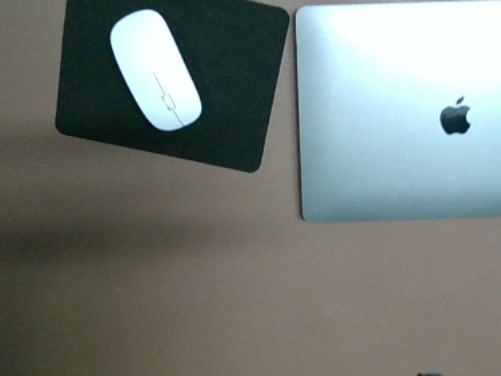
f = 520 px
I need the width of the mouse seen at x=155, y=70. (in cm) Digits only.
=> 5.7
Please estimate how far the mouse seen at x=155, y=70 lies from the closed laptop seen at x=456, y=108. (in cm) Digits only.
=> 28.9
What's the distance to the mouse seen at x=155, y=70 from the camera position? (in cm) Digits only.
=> 47.3
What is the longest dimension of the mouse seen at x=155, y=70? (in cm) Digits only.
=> 11.1
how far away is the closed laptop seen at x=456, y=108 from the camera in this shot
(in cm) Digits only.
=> 50.4
